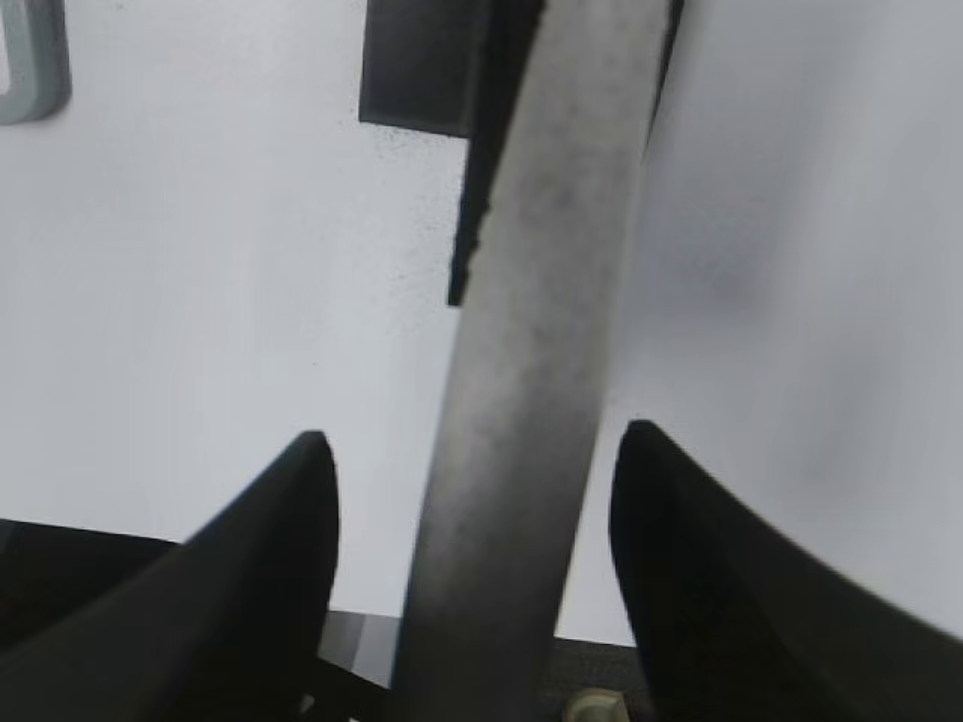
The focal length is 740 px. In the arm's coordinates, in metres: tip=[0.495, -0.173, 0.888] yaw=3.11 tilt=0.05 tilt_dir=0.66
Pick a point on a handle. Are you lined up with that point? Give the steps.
Handle: at (527, 378)
Going straight down, the gripper lands at: (477, 488)
Error right in the picture ≈ 0.005 m
Error up in the picture ≈ 0.039 m
Picture right, in the arm's axes = (cos(yaw), sin(yaw)) = (cos(3.11), sin(3.11)) = (-1.000, 0.032)
Picture up, in the arm's axes = (-sin(yaw), cos(yaw)) = (-0.032, -1.000)
Move = error right · picture right + error up · picture up = 0.005 · (-1.000, 0.032) + 0.039 · (-0.032, -1.000) = (-0.006, -0.039) m
Goal = tip + move = (0.495, -0.173) + (-0.006, -0.039) = (0.489, -0.212) m
Distance to move = √((-0.006)² + (-0.039)²) = 0.039 m
Lined up (within 0.02 m)? 0.039 ≥ 0.02, so no
